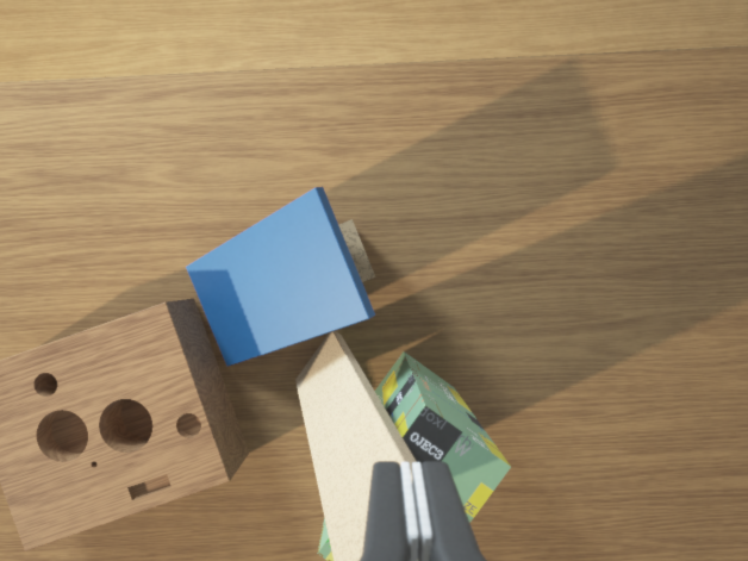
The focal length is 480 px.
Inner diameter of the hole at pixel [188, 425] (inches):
0.7
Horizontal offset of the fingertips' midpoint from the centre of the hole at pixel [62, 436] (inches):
9.4
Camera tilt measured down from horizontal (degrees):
89
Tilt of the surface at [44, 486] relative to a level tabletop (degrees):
0
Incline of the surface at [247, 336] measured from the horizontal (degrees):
35
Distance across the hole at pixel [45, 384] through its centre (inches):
0.7
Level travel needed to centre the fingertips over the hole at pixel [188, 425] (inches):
6.0
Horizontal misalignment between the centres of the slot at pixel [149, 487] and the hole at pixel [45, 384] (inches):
4.1
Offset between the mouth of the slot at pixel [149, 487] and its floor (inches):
0.2
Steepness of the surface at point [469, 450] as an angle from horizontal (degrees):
0
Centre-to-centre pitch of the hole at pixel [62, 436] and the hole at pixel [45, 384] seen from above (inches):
1.5
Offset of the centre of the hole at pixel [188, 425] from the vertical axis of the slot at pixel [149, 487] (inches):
2.1
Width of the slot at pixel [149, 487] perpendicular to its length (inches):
0.4
